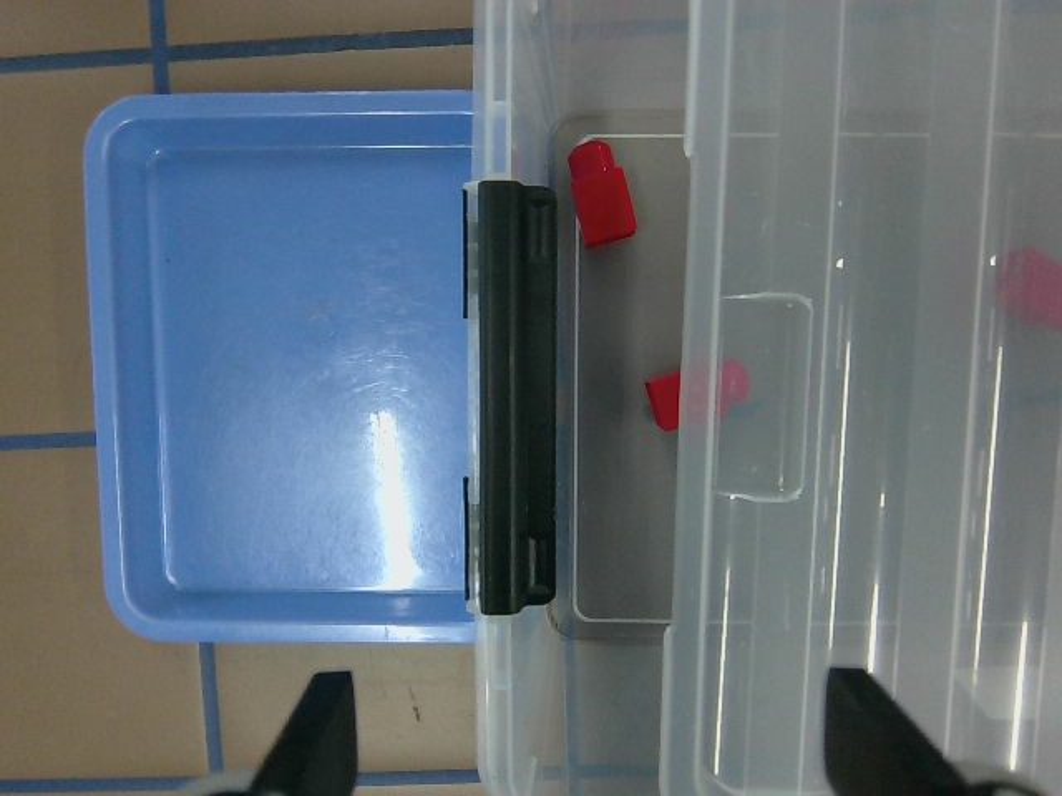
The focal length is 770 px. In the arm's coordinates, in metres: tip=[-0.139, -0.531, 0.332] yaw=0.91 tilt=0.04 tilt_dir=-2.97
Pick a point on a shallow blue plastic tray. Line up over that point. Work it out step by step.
Shallow blue plastic tray: at (277, 327)
Where the gripper would land: (570, 451)
Gap right in the image ≈ -0.185 m
Gap up in the image ≈ 0.080 m
Image right, in the arm's axes = (cos(yaw), sin(yaw)) = (cos(0.91), sin(0.91)) = (0.614, 0.790)
Image up, in the arm's axes = (-sin(yaw), cos(yaw)) = (-0.790, 0.614)
Move = gap right · image right + gap up · image up = -0.185 · (0.614, 0.790) + 0.080 · (-0.790, 0.614) = (-0.177, -0.097) m
Goal = tip + move = (-0.139, -0.531) + (-0.177, -0.097) = (-0.316, -0.628) m
Length of the move = √((-0.177)² + (-0.097)²) = 0.202 m
Lined up already (within 0.02 m)? 0.202 ≥ 0.02, so no
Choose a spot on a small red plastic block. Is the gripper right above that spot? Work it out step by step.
Small red plastic block: at (599, 181)
Where the gripper would land: (570, 451)
Gap right in the image ≈ 0.016 m
Gap up in the image ≈ 0.160 m
Image right, in the arm's axes = (cos(yaw), sin(yaw)) = (cos(0.91), sin(0.91)) = (0.614, 0.790)
Image up, in the arm's axes = (-sin(yaw), cos(yaw)) = (-0.790, 0.614)
Move = gap right · image right + gap up · image up = 0.016 · (0.614, 0.790) + 0.160 · (-0.790, 0.614) = (-0.117, 0.111) m
Goal = tip + move = (-0.139, -0.531) + (-0.117, 0.111) = (-0.256, -0.420) m
Length of the move = √((-0.117)² + 0.111²) = 0.161 m
Lined up (within 0.02 m)? 0.161 ≥ 0.02, so no
